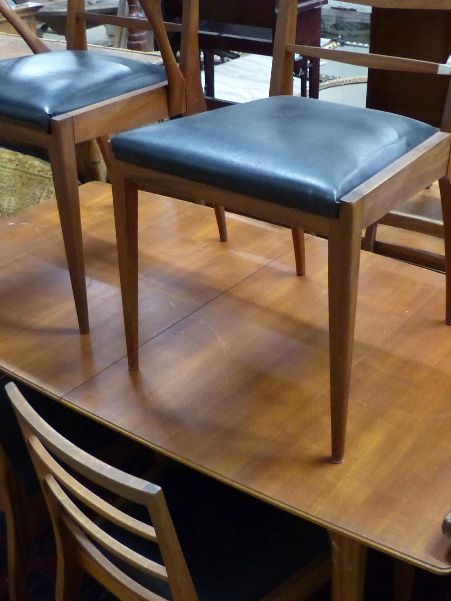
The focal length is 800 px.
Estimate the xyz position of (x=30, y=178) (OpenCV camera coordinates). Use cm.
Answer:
(-59, -37, 242)

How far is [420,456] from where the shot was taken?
1.32 metres

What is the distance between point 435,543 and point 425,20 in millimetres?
1490

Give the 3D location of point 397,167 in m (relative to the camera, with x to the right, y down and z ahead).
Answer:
(0.28, -0.22, 1.31)

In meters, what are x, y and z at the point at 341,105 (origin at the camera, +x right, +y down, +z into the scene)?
(0.22, -0.37, 1.52)

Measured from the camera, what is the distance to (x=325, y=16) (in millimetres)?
6304

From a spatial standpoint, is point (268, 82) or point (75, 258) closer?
point (75, 258)

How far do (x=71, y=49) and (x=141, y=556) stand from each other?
1340mm

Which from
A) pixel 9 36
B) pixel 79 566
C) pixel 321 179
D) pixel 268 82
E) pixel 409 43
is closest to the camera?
pixel 321 179

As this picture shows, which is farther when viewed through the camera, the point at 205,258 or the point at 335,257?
the point at 205,258

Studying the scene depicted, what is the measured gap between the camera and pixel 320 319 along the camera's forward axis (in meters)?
1.70

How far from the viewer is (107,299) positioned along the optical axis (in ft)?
5.99

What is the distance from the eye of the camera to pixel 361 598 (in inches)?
49.2

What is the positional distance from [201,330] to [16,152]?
1134mm

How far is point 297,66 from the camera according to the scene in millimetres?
3616

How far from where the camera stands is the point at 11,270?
1.99m

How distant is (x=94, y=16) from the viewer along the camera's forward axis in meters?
2.00

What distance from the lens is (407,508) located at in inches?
47.8

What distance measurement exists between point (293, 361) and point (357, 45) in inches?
193

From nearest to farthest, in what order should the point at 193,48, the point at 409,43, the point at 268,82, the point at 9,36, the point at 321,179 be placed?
1. the point at 321,179
2. the point at 193,48
3. the point at 409,43
4. the point at 9,36
5. the point at 268,82

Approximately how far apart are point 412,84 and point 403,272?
718 millimetres

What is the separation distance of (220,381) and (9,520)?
1.61ft

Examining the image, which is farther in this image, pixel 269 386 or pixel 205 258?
pixel 205 258
